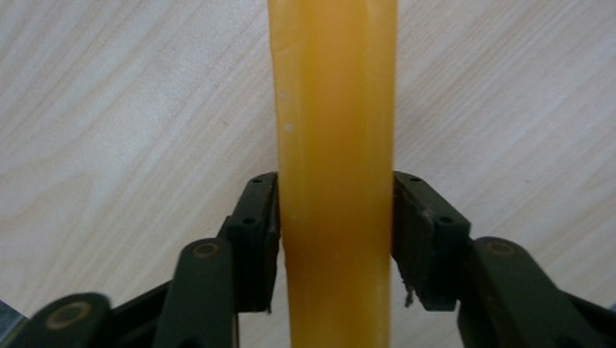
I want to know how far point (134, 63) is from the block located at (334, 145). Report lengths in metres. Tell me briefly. Measured point to point, point (134, 63) and the block located at (334, 145) are 0.109 m apart.
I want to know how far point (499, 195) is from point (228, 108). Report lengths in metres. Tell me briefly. Measured point to point, point (499, 195) and point (228, 108) are 0.136 m apart.
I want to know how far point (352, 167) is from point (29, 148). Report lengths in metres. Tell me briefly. Measured point to point, point (352, 167) and point (29, 148) are 0.150 m apart.
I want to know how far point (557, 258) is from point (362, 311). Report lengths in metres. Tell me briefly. Measured point to point, point (557, 258) and point (362, 311) are 0.144 m apart.
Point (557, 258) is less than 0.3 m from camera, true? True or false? True
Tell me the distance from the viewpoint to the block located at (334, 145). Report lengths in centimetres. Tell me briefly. From where the picture was taken, the block located at (334, 145) is about 7.3 cm away.
